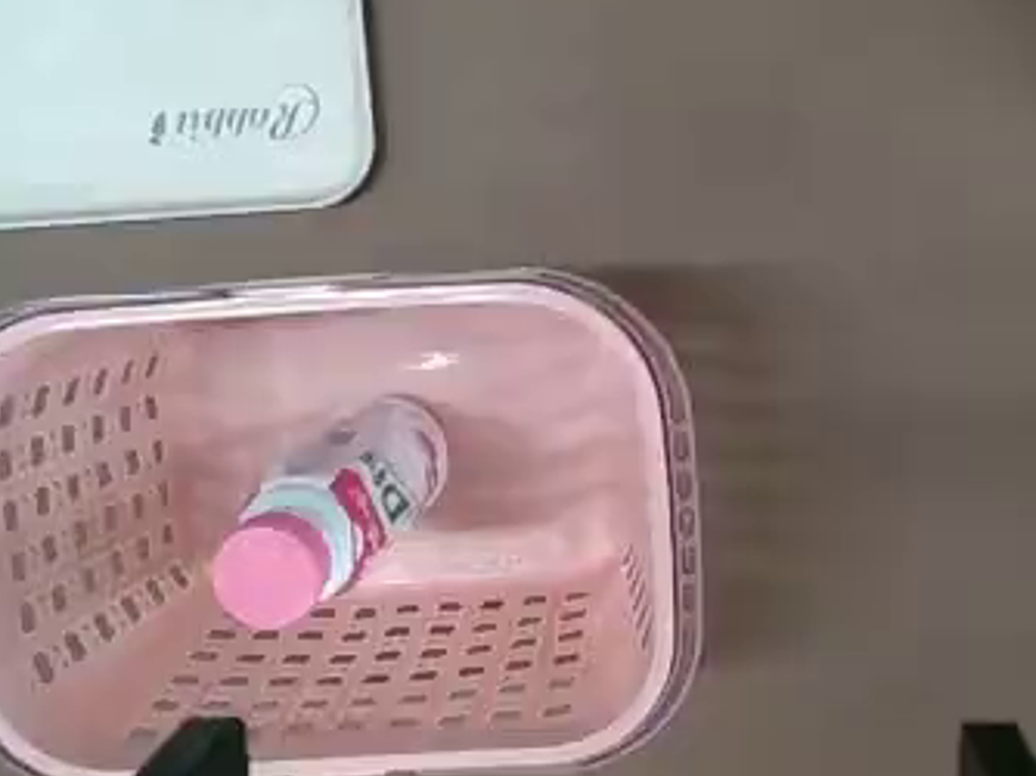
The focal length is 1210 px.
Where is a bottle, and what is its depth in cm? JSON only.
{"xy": [321, 516], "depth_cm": 45.5}
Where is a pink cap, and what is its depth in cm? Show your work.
Location: (274, 566)
Endpoints: (231, 612), (315, 528)
Apparent size = √((315 − 231)² + (612 − 528)²) = 119 px
Physical size ≈ 4.1 cm
Distance from the camera = focal length × physical size / apparent size = 1210 × 4.1 / 119 = 41.7 cm
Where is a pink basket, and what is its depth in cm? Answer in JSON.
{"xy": [94, 442], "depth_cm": 55.4}
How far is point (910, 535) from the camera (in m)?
0.641
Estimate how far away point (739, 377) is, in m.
0.629
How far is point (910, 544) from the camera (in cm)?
64.2
